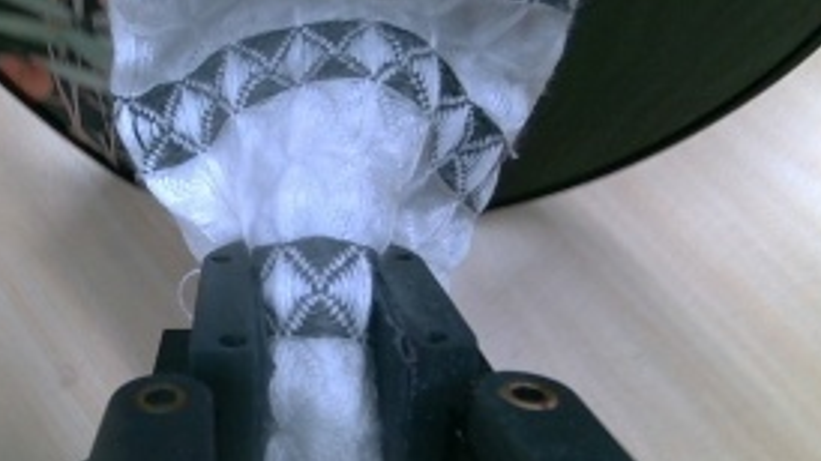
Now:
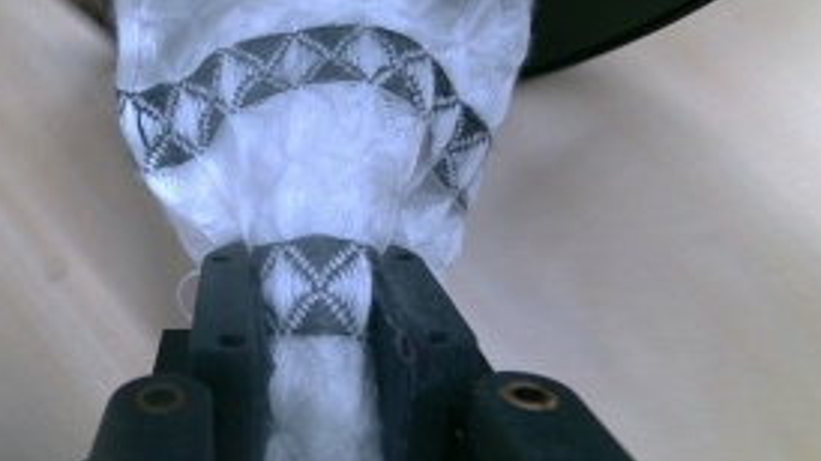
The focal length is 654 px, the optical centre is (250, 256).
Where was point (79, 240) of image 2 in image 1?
[89, 351]
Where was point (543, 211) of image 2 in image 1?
[497, 333]
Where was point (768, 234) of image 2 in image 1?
[688, 358]
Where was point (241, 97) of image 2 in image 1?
moved
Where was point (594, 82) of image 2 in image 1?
[546, 221]
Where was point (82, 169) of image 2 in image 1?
[93, 284]
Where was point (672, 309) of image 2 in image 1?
[605, 424]
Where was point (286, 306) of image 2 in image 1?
moved
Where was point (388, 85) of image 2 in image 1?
moved
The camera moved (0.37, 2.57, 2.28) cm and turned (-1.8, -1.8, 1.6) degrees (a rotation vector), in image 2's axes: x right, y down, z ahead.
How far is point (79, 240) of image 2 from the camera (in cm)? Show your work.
Match in image 1: (89, 351)
Lens distortion: small
Without the rotation = (89, 351) rotated by (1.8, 1.8, -1.6) degrees = (114, 334)
Parallax in y = 334 - 240 = 94 px
Pixels from centre = 334 - 256 = 78 px
Depth = (focal length · move down - pixels from centre · move ahead) / parallax = (654 · 2.57 - 78 · 2.28) / 94 = (1680.78 - 177.84) / 94 = 1502.94 / 94 = 16.0 cm
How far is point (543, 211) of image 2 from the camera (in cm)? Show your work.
Match in image 1: (497, 333)
Lens distortion: small
Without the rotation = (497, 333) rotated by (1.8, 1.8, -1.6) degrees = (522, 306)
Parallax in y = 306 - 211 = 95 px
Pixels from centre = 306 - 256 = 50 px
Depth = (focal length · move down - pixels from centre · move ahead) / parallax = (654 · 2.57 - 50 · 2.28) / 95 = (1680.78 - 114) / 95 = 1566.78 / 95 = 16.5 cm
